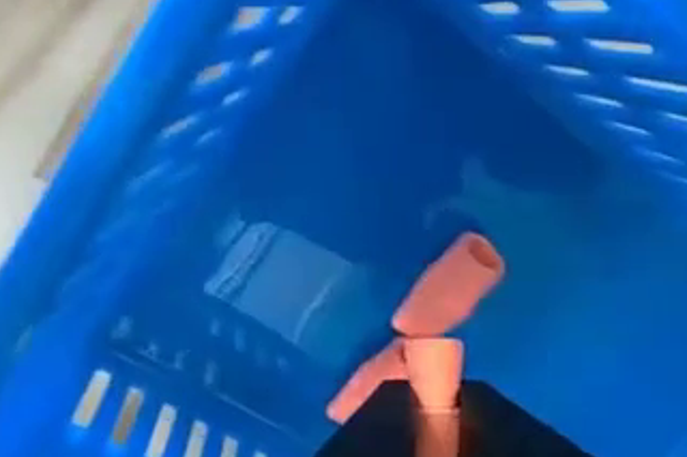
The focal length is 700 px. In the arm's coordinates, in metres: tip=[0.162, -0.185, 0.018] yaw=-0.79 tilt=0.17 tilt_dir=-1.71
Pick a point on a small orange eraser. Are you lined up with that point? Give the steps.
Small orange eraser: pixel (432, 419)
Where the gripper would land: (417, 325)
Gap right in the image ≈ -0.004 m
Gap up in the image ≈ 0.006 m, after correcting for the viewing angle (in raw pixels, the point is below the landing spot)
Image right, in the arm's axes = (cos(yaw), sin(yaw)) = (cos(-0.79), sin(-0.79)) = (0.704, -0.710)
Image up, in the arm's axes = (-sin(yaw), cos(yaw)) = (0.710, 0.704)
Move = gap right × image right + gap up × image up = -0.004 × (0.704, -0.710) + 0.006 × (0.710, 0.704) = (0.001, 0.007) m
New position = tip + move = (0.162, -0.185) + (0.001, 0.007) = (0.163, -0.178) m
Distance to move = √(0.001² + 0.007²) = 0.007 m
Lined up (within 0.02 m)? 0.007 < 0.02, so yes
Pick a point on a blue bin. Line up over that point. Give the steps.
Blue bin: pixel (331, 159)
Where the gripper would land: (417, 325)
Gap right in the image ≈ -0.016 m
Gap up in the image ≈ 0.032 m
Image right, in the arm's axes = (cos(yaw), sin(yaw)) = (cos(-0.79), sin(-0.79)) = (0.704, -0.710)
Image up, in the arm's axes = (-sin(yaw), cos(yaw)) = (0.710, 0.704)
Move = gap right × image right + gap up × image up = -0.016 × (0.704, -0.710) + 0.032 × (0.710, 0.704) = (0.011, 0.034) m
New position = tip + move = (0.162, -0.185) + (0.011, 0.034) = (0.173, -0.151) m
Distance to move = √(0.011² + 0.034²) = 0.036 m
Lined up before the move (within 0.02 m)? 0.036 ≥ 0.02, so no
